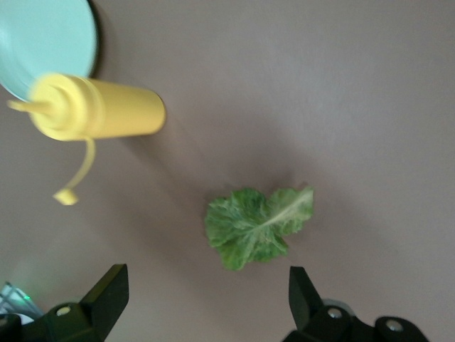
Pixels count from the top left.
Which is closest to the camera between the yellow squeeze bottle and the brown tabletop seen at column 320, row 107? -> The yellow squeeze bottle is closer to the camera.
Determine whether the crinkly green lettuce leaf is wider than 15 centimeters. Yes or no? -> No
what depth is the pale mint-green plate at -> About 41.8 centimeters from the camera.
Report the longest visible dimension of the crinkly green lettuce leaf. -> Maybe 15.8 centimeters.
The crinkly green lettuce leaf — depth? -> Its depth is about 38.1 centimeters.
